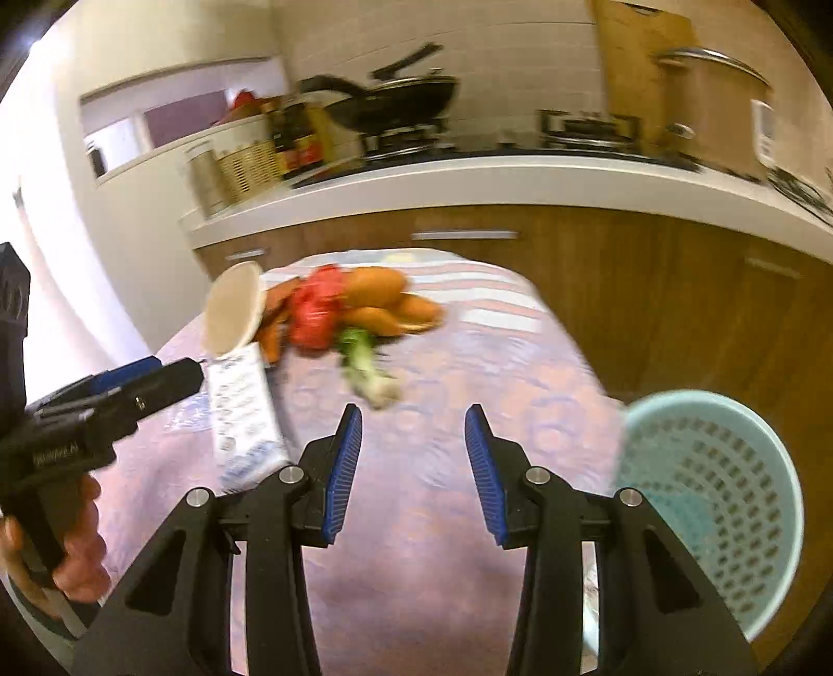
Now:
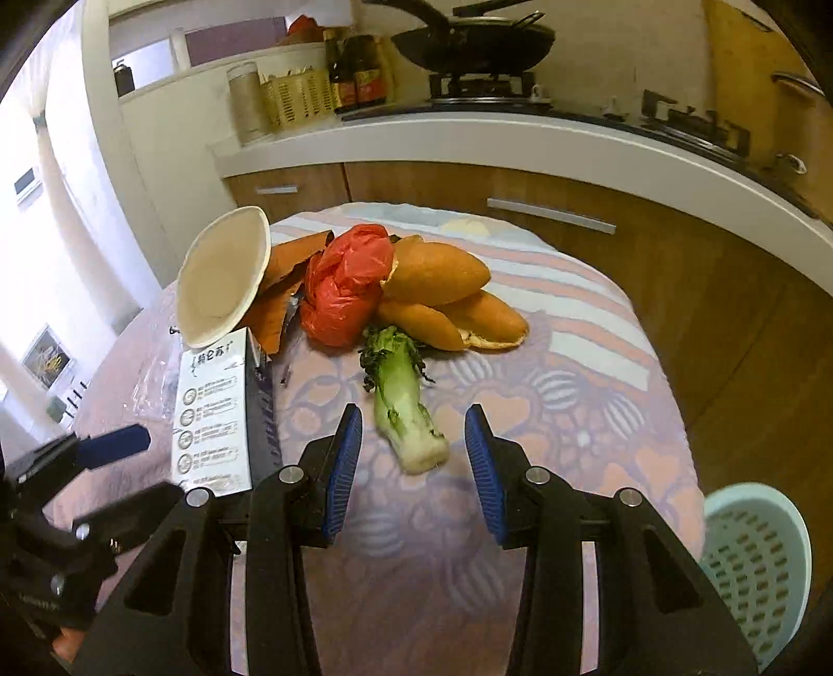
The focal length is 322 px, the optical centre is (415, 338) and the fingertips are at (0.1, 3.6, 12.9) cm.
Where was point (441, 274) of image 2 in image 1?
[381, 287]
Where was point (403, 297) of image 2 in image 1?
[358, 305]
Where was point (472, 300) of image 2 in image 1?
[404, 300]
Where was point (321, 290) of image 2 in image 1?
[302, 312]
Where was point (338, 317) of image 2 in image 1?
[317, 325]
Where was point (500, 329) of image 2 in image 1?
[424, 315]
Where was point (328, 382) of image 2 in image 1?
[316, 373]
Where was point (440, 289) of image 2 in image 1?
[382, 296]
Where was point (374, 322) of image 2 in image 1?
[340, 327]
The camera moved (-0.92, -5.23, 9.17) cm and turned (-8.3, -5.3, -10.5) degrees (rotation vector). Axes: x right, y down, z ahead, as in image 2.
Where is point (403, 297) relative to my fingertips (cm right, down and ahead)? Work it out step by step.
In image 1: (358, 305)
Lens distortion: small
Without the rotation = (358, 305) rotated by (8.3, 5.3, 10.5) degrees = (398, 250)
Disparity in y = 250 - 297 = -47 px
Pixels from centre = 250 - 338 = -88 px
Depth = (focal length * move down - pixels from centre * move ahead) / disparity = (322 * (-5.23) - (-88) * 9.17) / (-47) = (-1684.06 - (-806.96)) / (-47) = -877.1 / (-47) = 18.7 cm
Right of the camera = (x - centre x) * depth / focal length = (403 - 415) * 18.7 / 322 = -0.7 cm
Down from the camera = (y - centre y) * depth / focal length = (297 - 338) * 18.7 / 322 = -2.4 cm
From the fingertips = (right, down, depth) - fingertips = (-0.7, -2.4, 18.7) - (0.1, 3.6, 12.9) = (-0.8, -6.0, 5.8) cm
Between the fingers? no
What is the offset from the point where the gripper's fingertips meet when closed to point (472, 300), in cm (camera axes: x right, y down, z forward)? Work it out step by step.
In image 1: (404, 300)
Lens distortion: small
Without the rotation = (404, 300) rotated by (8.3, 5.3, 10.5) degrees = (446, 253)
Disparity in y = 253 - 300 = -47 px
Pixels from centre = 253 - 338 = -85 px
Depth = (focal length * move down - pixels from centre * move ahead) / disparity = (322 * (-5.23) - (-85) * 9.17) / (-47) = (-1684.06 - (-779.45)) / (-47) = -904.61 / (-47) = 19.2 cm
Right of the camera = (x - centre x) * depth / focal length = (472 - 415) * 19.2 / 322 = 3.4 cm
Down from the camera = (y - centre y) * depth / focal length = (300 - 338) * 19.2 / 322 = -2.3 cm
From the fingertips = (right, down, depth) - fingertips = (3.4, -2.3, 19.2) - (0.1, 3.6, 12.9) = (3.3, -5.9, 6.3) cm
Between the fingers? no
